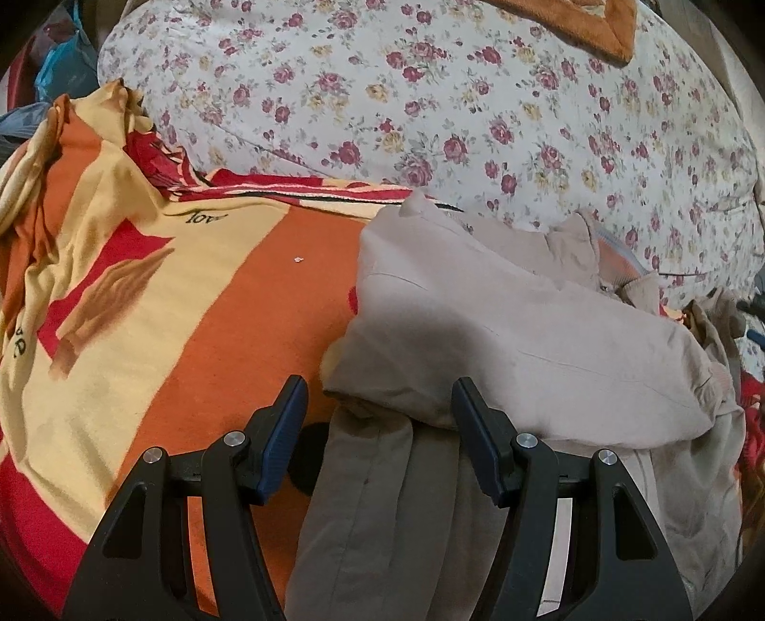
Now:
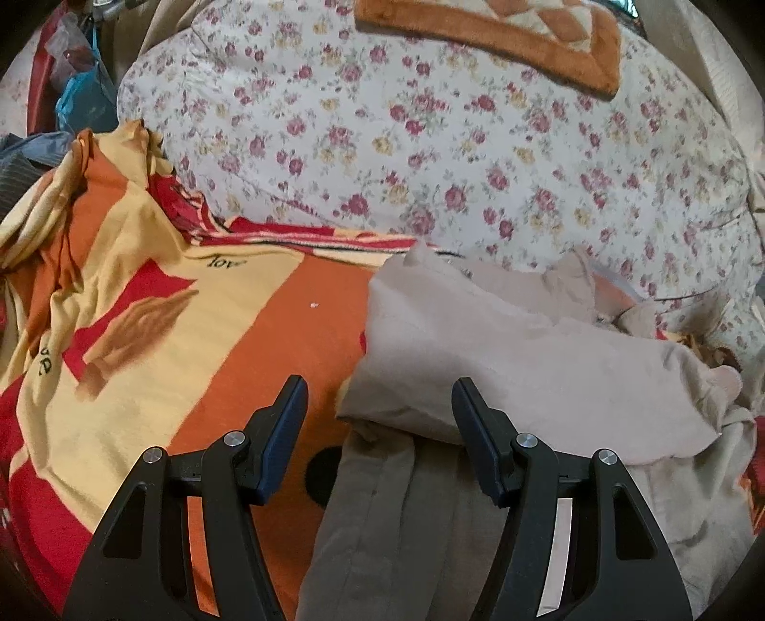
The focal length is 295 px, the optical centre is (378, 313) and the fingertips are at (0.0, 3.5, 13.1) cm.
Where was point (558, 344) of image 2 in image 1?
[563, 310]
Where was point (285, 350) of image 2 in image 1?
[265, 312]
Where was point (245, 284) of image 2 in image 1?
[225, 240]
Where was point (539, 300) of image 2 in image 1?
[543, 262]
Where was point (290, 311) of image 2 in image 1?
[272, 267]
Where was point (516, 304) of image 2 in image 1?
[519, 264]
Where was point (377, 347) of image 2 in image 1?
[371, 307]
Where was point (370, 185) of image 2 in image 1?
[362, 132]
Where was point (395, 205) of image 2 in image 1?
[390, 154]
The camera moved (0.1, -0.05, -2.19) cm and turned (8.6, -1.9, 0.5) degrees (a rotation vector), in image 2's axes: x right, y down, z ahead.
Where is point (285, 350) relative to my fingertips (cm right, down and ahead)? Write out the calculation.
Match in image 1: (265, 312)
Lens distortion: small
With the camera's turn undone = (265, 312) rotated by (-8.6, 1.9, -0.5) degrees = (275, 357)
Shift in x = 275 - 285 = -10 px
Pixels from centre = 275 - 378 = -103 px
Depth = (focal length * move right - pixels from centre * move ahead) / shift = (295 * 0.1 - (-103) * (-2.19)) / (-10) = (29.5 - 225.57) / (-10) = -196.07 / (-10) = 19.6 cm
Right of the camera ≈ -6.5 cm
Down from the camera ≈ 2.6 cm
From the fingertips = (right, down, depth) - fingertips = (-6.5, 2.6, 19.6) - (0.0, 3.5, 13.1) = (-6.5, -0.9, 6.5) cm
If I closed now, would that point be between the fingertips? no
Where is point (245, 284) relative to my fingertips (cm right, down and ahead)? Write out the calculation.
Match in image 1: (225, 240)
Lens distortion: too large to triangulate
Depth ≈ 23.9 cm
Right of the camera ≈ -11.6 cm
Down from the camera ≈ -2.5 cm
From the fingertips = (right, down, depth) - fingertips = (-11.6, -2.5, 23.9) - (0.0, 3.5, 13.1) = (-11.6, -6.0, 10.8) cm
If I closed now, would that point be between the fingertips? no
